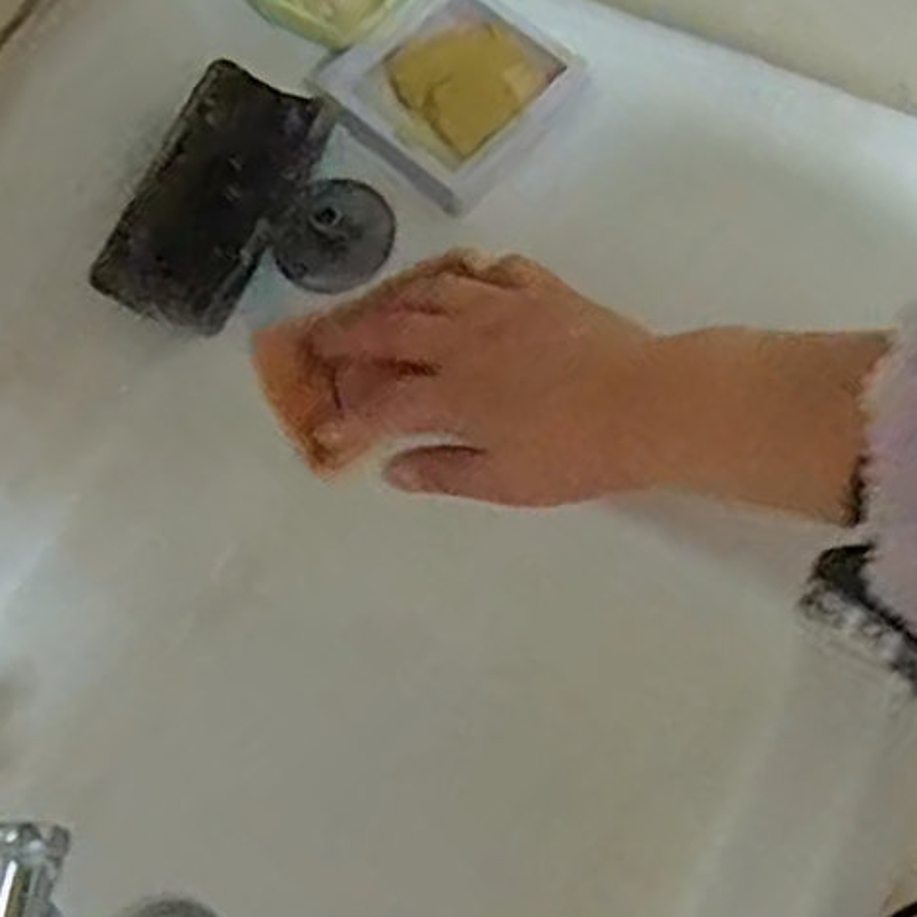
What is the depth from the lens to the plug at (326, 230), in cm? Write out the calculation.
Edges: (273, 237), (396, 237)
True span across the view: about 5.4 cm
Span in the image = 396 - 273 = 123 px
Focal length: about 1220 px
Depth = focal length * true span / span in the image = 1220 * 5.4 / 123 = 53.6 cm
